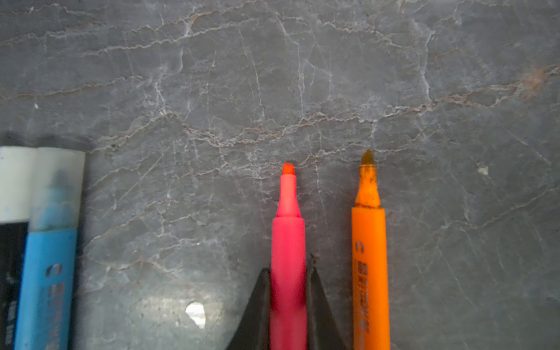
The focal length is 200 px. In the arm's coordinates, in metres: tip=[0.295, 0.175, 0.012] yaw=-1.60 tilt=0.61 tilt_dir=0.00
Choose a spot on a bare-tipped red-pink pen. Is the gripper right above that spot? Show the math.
Bare-tipped red-pink pen: at (288, 236)
Where the gripper would land: (285, 282)
Error right in the image ≈ 0.001 m
Error up in the image ≈ 0.023 m
Image right, in the arm's axes = (cos(yaw), sin(yaw)) = (cos(-1.60), sin(-1.60)) = (-0.029, -1.000)
Image up, in the arm's axes = (-sin(yaw), cos(yaw)) = (1.000, -0.029)
Move = error right × image right + error up × image up = 0.001 × (-0.029, -1.000) + 0.023 × (1.000, -0.029) = (0.023, -0.002) m
Target = tip + move = (0.295, 0.175) + (0.023, -0.002) = (0.318, 0.173) m
Distance to move = √(0.023² + (-0.002)²) = 0.023 m
Lined up (within 0.02 m)? 0.023 ≥ 0.02, so no
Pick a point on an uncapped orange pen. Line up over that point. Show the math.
Uncapped orange pen: at (369, 257)
Where the gripper would land: (285, 282)
Error right in the image ≈ 0.037 m
Error up in the image ≈ 0.014 m
Image right, in the arm's axes = (cos(yaw), sin(yaw)) = (cos(-1.60), sin(-1.60)) = (-0.029, -1.000)
Image up, in the arm's axes = (-sin(yaw), cos(yaw)) = (1.000, -0.029)
Move = error right × image right + error up × image up = 0.037 × (-0.029, -1.000) + 0.014 × (1.000, -0.029) = (0.013, -0.037) m
Target = tip + move = (0.295, 0.175) + (0.013, -0.037) = (0.308, 0.138) m
Distance to move = √(0.013² + (-0.037)²) = 0.039 m
Lined up before moving (within 0.02 m)? 0.039 ≥ 0.02, so no
